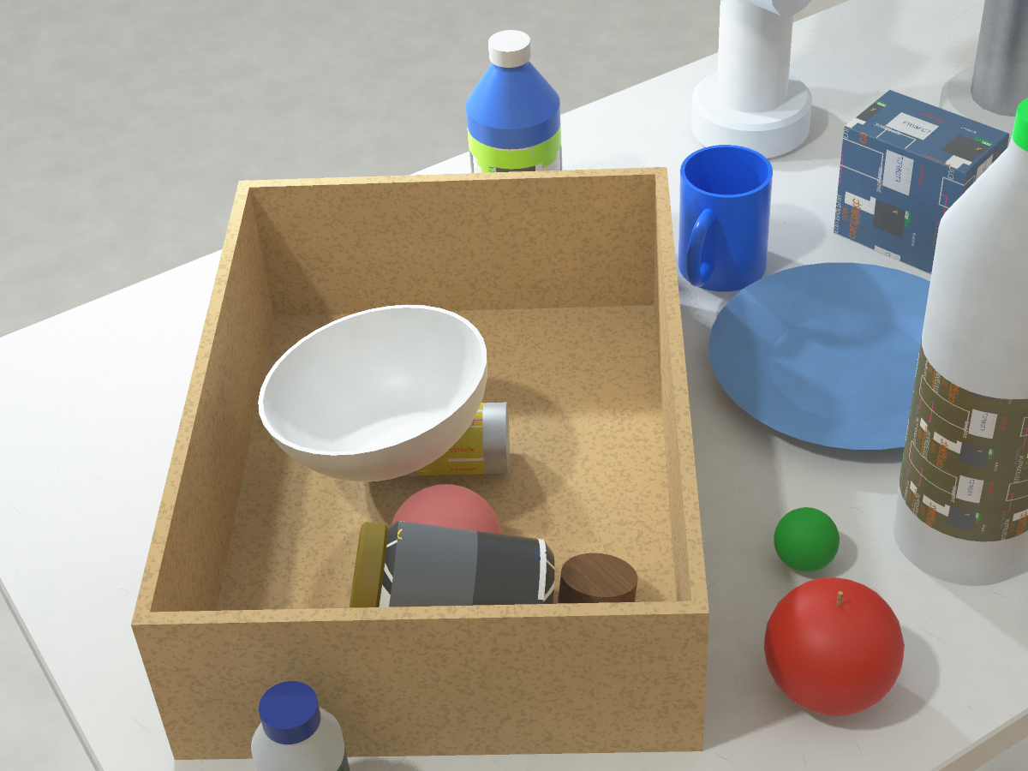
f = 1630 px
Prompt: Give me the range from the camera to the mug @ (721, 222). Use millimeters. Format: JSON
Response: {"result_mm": 1172}

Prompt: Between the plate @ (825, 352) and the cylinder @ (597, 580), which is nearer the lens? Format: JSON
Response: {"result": "cylinder"}

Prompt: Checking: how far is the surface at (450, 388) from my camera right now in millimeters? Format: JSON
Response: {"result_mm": 1049}

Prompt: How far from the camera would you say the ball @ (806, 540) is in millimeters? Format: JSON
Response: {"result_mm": 982}

